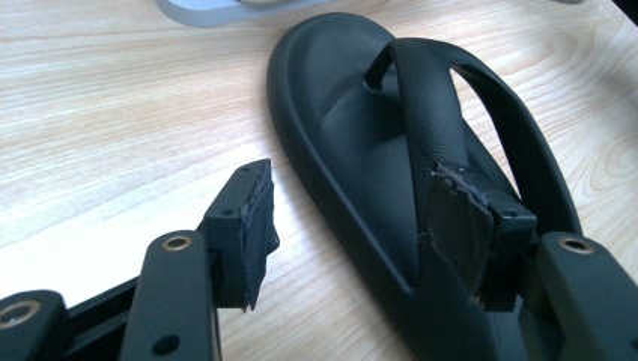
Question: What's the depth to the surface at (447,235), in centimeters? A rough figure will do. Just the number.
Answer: 9

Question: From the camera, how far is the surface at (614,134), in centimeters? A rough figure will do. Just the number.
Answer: 29

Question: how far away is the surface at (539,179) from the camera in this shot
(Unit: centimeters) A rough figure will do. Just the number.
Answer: 17

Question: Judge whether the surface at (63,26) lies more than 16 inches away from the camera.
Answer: no

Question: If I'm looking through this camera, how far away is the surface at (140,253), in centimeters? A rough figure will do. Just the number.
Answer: 14

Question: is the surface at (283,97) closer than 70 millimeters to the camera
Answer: no

